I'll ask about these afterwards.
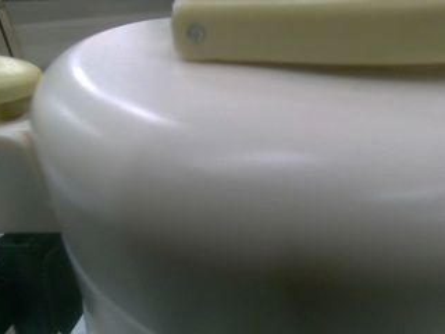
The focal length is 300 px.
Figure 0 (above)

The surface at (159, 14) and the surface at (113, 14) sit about 8 inches from each other.
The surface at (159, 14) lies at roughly 53 inches from the camera.
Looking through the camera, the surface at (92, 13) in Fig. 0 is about 47 inches away.
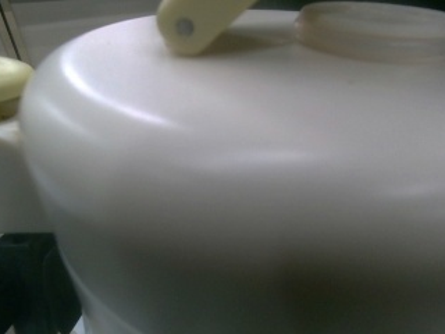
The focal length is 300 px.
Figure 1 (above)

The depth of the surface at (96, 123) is 2 inches.
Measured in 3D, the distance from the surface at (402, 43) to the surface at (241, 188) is 2 inches.
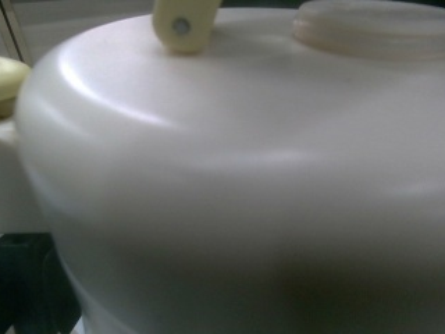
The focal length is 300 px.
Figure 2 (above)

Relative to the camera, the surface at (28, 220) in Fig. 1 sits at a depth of 2 inches.
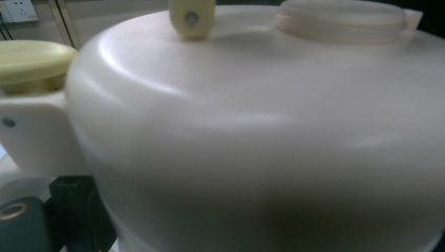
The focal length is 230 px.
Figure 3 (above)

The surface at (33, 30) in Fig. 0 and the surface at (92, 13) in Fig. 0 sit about 9 inches from each other.
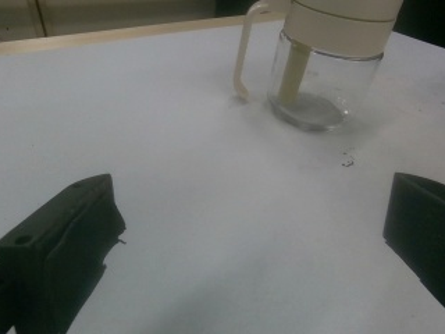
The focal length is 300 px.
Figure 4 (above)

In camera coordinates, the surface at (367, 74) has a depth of 9 inches.
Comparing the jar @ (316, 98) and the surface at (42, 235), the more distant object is the jar @ (316, 98).
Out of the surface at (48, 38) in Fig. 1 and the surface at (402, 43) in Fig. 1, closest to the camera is the surface at (402, 43) in Fig. 1.
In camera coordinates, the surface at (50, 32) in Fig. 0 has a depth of 45 inches.
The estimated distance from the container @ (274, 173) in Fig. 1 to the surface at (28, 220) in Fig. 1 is 2 inches.
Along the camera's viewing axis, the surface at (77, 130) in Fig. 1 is 2 inches out.
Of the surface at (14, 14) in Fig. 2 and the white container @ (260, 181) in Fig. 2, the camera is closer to the white container @ (260, 181) in Fig. 2.
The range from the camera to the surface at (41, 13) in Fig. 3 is 39 inches.
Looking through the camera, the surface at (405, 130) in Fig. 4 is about 11 inches away.
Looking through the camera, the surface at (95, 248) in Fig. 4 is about 3 inches away.
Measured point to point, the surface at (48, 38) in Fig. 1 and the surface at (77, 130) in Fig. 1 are 54 inches apart.
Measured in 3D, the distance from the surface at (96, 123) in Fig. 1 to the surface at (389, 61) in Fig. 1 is 2 inches.
